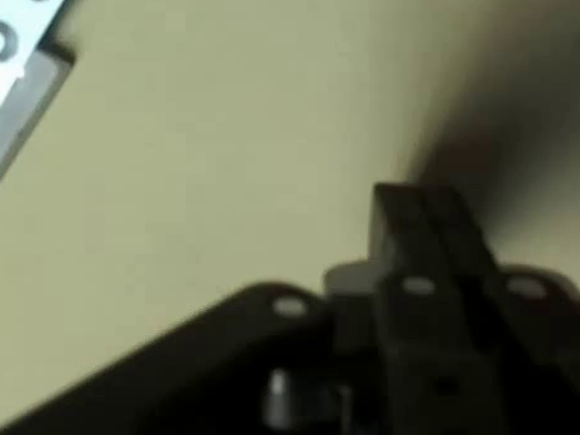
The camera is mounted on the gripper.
I want to know how far the spot at pixel (391,409) is from the camera. Roughly is fine.
Answer: I'd say 10cm.
Say the depth of the spot at pixel (495,390). Roughly is fine.
Answer: 10cm or so.
What is the distance between the camera and the spot at pixel (498,300)? Roughly is fine.
Answer: About 13cm from the camera.
Could you work out the distance between the spot at pixel (167,382) and the spot at pixel (495,390)? Roughly is fine.
Answer: I'd say 4cm.
I'd like to know the distance between the spot at pixel (161,343) and the spot at pixel (430,339). Roughly is fine.
Answer: About 3cm.
Say the depth of the spot at pixel (437,393). Roughly is fine.
Answer: About 10cm.
What distance is the spot at pixel (161,343) from the camera at? Roughly is fine.
Answer: 11cm or so.
